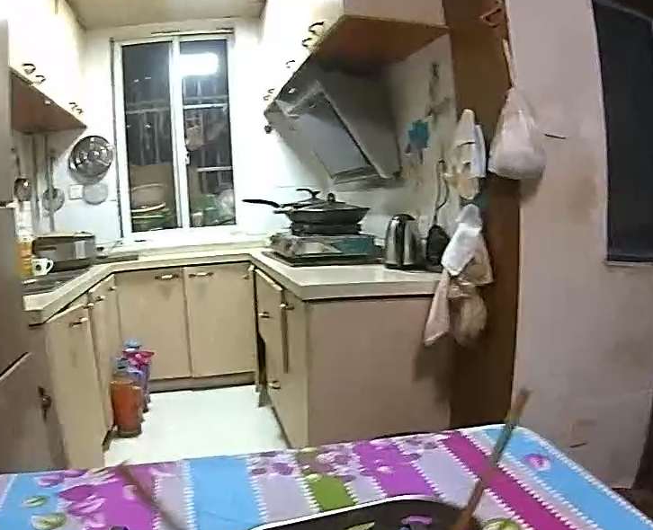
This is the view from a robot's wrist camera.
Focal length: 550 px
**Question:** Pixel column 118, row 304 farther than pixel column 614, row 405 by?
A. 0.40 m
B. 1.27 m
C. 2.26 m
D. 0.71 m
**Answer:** B

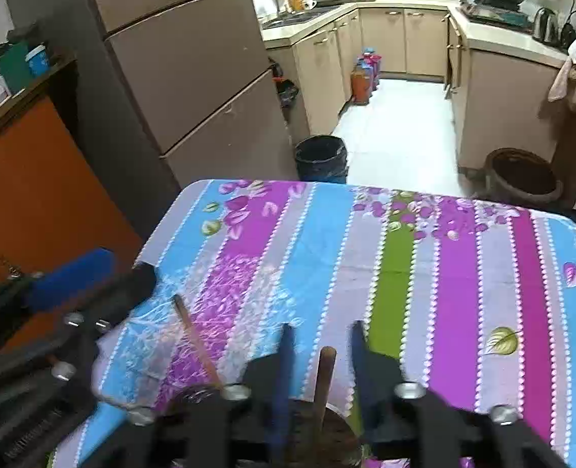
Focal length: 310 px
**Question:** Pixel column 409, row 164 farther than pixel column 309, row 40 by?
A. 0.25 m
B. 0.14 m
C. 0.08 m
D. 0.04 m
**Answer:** A

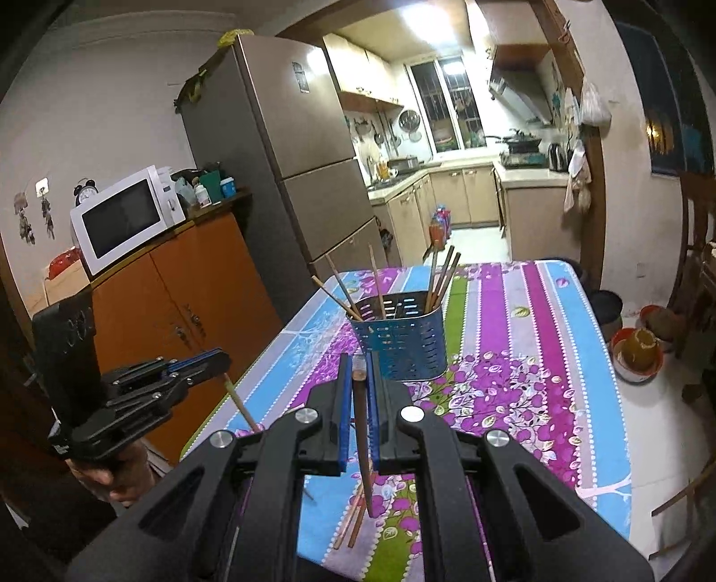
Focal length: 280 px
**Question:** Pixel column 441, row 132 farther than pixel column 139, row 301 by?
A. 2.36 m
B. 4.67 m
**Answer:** A

